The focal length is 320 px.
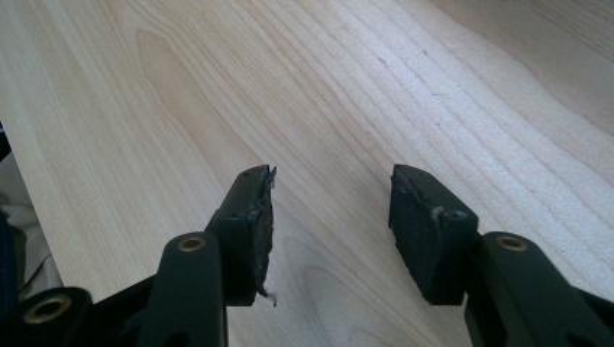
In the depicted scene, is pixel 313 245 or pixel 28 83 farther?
pixel 28 83

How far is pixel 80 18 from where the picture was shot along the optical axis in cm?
21.5

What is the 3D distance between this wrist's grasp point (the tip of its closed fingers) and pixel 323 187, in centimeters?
2.2

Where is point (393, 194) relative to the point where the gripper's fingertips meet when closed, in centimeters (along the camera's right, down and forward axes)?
(1.7, 0.0, -1.7)

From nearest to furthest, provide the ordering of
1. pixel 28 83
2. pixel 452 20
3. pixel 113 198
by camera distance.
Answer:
pixel 452 20
pixel 113 198
pixel 28 83

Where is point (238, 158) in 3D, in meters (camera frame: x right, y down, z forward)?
(-0.033, -0.007, 0.151)

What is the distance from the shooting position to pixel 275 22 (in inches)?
6.14

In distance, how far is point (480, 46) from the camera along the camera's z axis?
120 millimetres

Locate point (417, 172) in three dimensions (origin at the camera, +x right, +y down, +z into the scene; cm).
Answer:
(3.2, 0.0, 9.0)

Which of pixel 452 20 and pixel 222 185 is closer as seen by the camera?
pixel 452 20

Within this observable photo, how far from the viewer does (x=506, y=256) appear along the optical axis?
0.063 m

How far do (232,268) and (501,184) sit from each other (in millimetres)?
96

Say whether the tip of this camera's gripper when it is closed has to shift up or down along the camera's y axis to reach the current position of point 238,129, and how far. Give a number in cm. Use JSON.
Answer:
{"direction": "up", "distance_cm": 2.8}

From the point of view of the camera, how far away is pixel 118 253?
0.169m

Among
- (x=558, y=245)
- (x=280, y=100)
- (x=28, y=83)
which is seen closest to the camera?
(x=558, y=245)

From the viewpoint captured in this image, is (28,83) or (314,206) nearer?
(314,206)

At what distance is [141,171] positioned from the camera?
17.2cm

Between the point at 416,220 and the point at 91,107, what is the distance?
0.676 feet

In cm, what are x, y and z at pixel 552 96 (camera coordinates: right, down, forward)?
(8.6, -2.7, 10.9)

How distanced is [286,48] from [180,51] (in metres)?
0.066

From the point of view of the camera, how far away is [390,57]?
132 millimetres

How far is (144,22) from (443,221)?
0.206m

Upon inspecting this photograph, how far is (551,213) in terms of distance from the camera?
4.10 inches

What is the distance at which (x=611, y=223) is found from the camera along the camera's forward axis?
0.098m

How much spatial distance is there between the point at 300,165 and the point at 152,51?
12.0 centimetres

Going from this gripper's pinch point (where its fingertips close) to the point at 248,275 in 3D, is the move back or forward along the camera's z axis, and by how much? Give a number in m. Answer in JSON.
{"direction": "back", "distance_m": 0.038}
